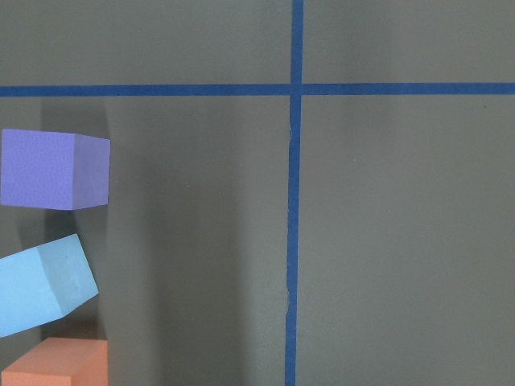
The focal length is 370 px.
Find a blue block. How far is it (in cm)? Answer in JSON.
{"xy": [43, 285], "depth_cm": 29.7}
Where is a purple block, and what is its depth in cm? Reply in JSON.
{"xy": [55, 169], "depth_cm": 29.0}
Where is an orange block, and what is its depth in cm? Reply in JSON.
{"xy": [56, 362], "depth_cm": 31.9}
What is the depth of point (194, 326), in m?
0.35
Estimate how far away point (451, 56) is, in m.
0.32
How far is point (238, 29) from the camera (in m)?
0.33
